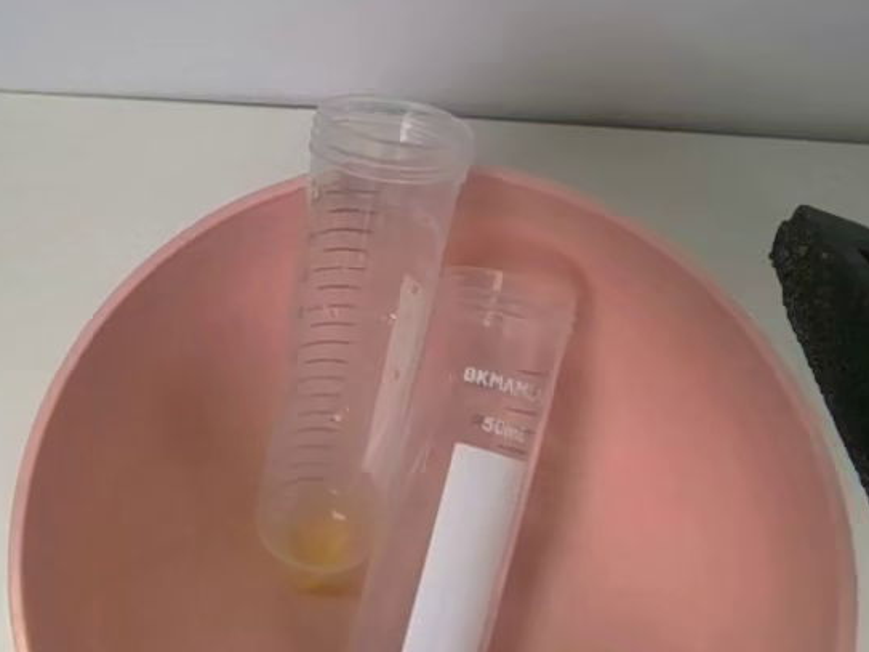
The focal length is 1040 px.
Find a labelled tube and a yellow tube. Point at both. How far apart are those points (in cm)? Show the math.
Labelled tube: pixel (450, 551), depth ≈ 21.0 cm
Yellow tube: pixel (352, 343), depth ≈ 24.6 cm
Offset across the image ≈ 4.4 cm
Depth offset = 24.6 − 21.0 = 3.6 cm
Total distance = √(offset across the image² + depth offset²) = √(4.4² + 3.6²) = 5.7 cm
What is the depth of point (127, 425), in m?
0.224
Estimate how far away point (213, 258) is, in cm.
22.4
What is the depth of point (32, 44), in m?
0.306
